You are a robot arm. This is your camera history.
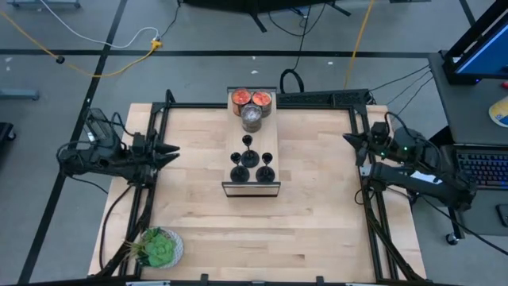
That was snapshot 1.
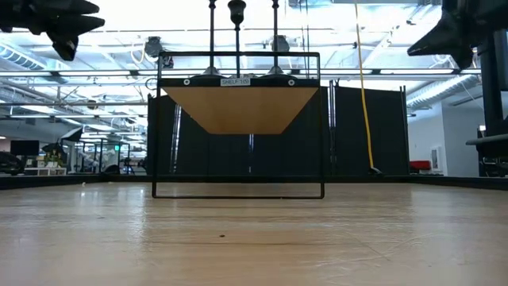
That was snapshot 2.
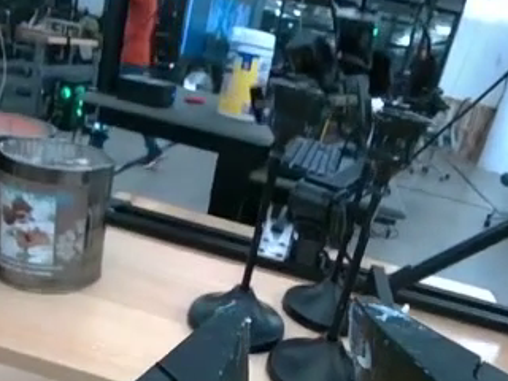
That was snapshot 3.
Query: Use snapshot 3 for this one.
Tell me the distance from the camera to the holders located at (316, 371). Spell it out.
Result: Thirty centimetres
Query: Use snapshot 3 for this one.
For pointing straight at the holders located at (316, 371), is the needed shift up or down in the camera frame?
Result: Down
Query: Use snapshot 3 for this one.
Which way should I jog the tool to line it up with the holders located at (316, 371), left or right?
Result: Right
